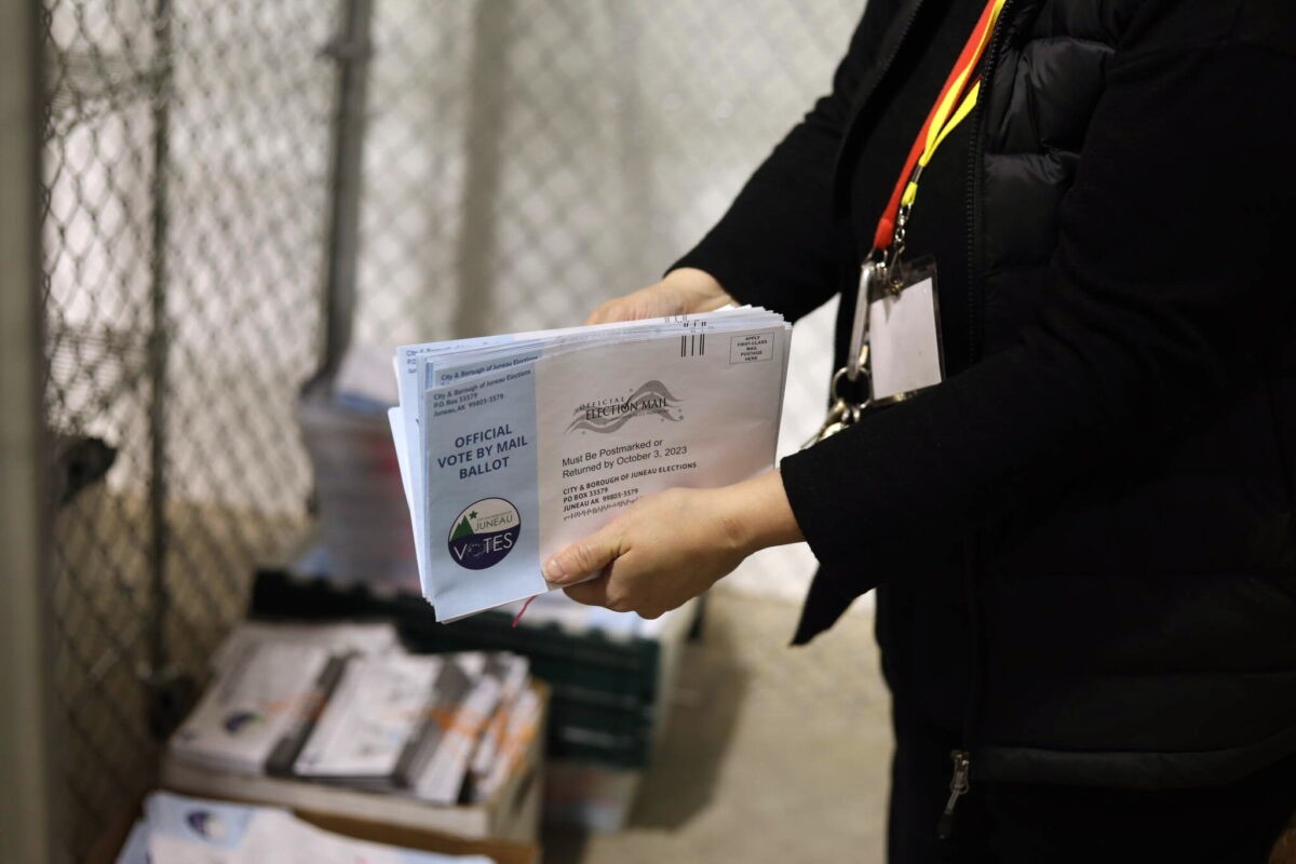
Input: The pile of mail at (571, 435) length?
Output: 0.250 meters.
Input: Looking at this photo, is the black plastic crate at (558, 656) or the badge holder at (905, 332) farther from where the picture was taken?
Output: The black plastic crate.
Input: From this vantage point, how far off is the pile of mail at (571, 435)?
Output: 1.097 meters.
